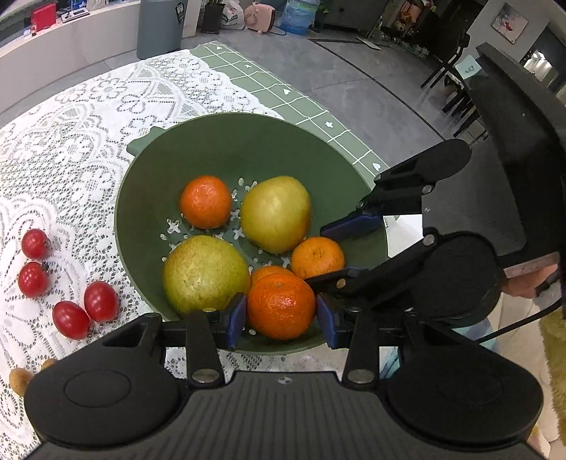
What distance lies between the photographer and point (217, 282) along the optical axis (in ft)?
0.53

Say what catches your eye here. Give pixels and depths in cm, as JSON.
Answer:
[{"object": "green colander bowl", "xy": [247, 142], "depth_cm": 23.4}, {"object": "deep-orange tangerine", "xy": [281, 304], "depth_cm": 14.3}, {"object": "bench", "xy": [70, 148], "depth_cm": 22.9}]

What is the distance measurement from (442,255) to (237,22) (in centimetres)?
205.6

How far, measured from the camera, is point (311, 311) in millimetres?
150

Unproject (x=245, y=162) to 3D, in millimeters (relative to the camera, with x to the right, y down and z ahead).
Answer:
(-38, -73, 251)

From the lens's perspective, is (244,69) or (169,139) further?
(244,69)

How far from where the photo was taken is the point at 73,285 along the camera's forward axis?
0.17 m

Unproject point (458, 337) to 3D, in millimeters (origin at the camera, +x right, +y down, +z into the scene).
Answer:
(58, 33, 69)

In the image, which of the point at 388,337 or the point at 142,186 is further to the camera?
the point at 142,186

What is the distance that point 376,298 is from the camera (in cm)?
13.6

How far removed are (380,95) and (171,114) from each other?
1708 millimetres

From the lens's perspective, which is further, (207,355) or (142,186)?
(142,186)

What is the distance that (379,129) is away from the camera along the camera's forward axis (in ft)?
4.18

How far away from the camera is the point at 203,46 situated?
427mm

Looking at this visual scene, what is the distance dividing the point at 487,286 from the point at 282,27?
2.42 meters

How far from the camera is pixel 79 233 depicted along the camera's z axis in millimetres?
196

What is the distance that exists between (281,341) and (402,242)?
0.24 m

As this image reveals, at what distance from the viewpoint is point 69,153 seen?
8.92 inches
